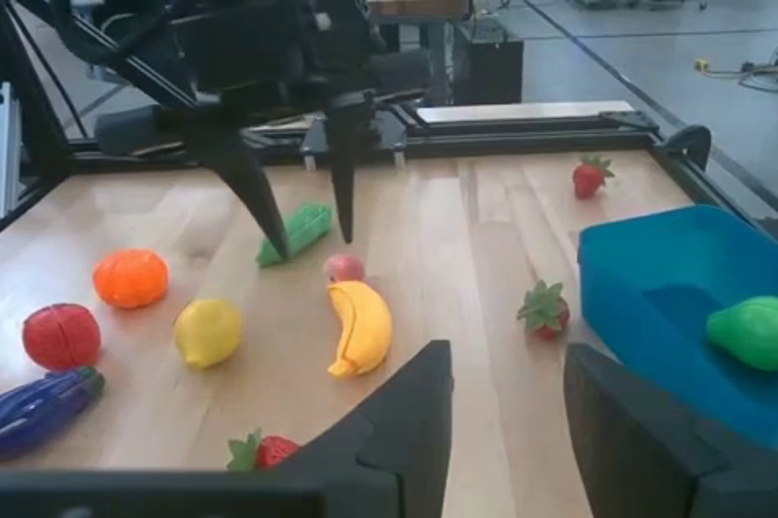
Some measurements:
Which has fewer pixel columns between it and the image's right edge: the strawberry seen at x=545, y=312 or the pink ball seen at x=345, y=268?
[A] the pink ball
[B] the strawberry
[B]
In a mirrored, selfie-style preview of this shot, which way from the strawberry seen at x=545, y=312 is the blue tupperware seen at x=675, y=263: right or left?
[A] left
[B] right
[A]
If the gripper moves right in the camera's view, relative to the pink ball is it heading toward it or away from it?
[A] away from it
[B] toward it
[A]
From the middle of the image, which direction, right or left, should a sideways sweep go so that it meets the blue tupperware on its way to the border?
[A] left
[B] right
[B]
